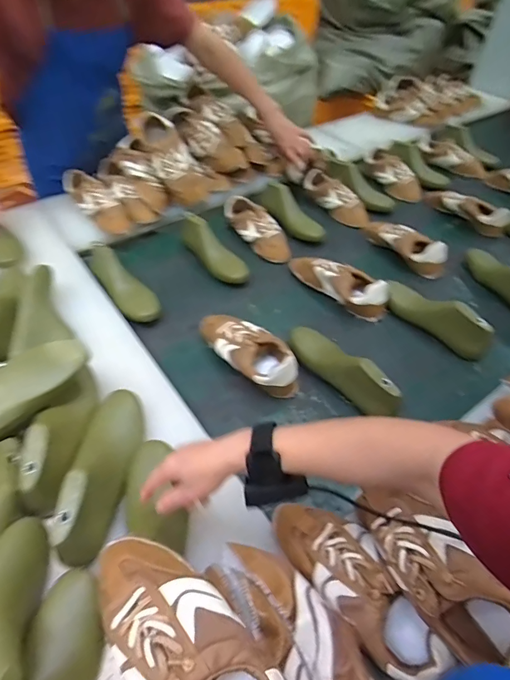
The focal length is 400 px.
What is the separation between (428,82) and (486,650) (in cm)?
223.5

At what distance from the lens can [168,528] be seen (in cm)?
54.3

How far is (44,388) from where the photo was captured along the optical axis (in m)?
0.597

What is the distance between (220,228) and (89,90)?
0.445m

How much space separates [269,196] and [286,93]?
1.376 ft

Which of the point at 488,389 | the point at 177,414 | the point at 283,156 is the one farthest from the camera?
the point at 283,156

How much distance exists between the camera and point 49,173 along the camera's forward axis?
1.162 m

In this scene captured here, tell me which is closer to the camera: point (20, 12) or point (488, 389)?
point (488, 389)

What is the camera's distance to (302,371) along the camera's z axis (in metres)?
0.821

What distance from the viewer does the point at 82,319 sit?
2.735 feet

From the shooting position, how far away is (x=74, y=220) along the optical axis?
41.18 inches

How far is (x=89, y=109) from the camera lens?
39.41 inches

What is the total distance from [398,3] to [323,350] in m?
1.882

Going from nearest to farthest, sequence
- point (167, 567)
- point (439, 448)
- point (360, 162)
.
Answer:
point (439, 448) < point (167, 567) < point (360, 162)

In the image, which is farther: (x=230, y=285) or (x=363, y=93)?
(x=363, y=93)

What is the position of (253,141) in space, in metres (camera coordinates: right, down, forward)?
(-0.004, -0.619, 1.262)

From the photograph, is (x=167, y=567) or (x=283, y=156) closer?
(x=167, y=567)

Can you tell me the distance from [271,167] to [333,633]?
1223 millimetres

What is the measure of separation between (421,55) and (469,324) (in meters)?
1.573

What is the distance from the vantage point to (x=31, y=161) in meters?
1.156

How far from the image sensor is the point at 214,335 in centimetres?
80.9

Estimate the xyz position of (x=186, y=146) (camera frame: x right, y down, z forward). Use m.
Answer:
(-0.186, -0.522, 1.092)

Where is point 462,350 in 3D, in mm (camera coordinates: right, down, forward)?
(458, 23, 895)
